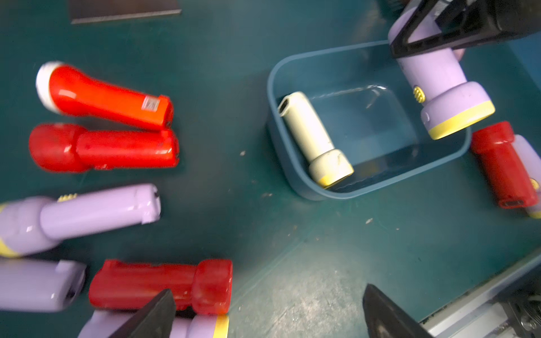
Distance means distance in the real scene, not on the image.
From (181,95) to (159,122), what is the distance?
62 millimetres

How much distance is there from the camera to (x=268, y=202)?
23.6 centimetres

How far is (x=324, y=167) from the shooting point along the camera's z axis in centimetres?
21.7

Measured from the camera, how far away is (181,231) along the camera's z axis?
8.35 inches

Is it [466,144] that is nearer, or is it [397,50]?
[397,50]

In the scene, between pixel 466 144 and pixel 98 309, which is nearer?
pixel 98 309

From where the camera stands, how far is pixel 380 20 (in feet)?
1.158

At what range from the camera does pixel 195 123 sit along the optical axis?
0.799ft

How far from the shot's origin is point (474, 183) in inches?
11.77

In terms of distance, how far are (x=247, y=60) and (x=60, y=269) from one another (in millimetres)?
305

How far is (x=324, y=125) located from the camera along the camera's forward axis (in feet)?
0.904

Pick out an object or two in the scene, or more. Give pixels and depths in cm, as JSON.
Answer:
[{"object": "small white sticker", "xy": [150, 103], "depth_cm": 20.8}, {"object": "red flashlight", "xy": [102, 97], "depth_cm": 19.7}]

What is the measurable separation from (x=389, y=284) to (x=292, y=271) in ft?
0.421

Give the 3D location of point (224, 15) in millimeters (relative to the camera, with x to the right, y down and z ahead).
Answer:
(-66, -238, 294)

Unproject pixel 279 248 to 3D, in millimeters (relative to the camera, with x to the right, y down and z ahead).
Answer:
(14, 77, 226)

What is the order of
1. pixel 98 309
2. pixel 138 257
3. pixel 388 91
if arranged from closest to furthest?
pixel 98 309
pixel 138 257
pixel 388 91

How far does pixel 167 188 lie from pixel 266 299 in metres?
0.164

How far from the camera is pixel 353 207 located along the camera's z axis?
0.834ft
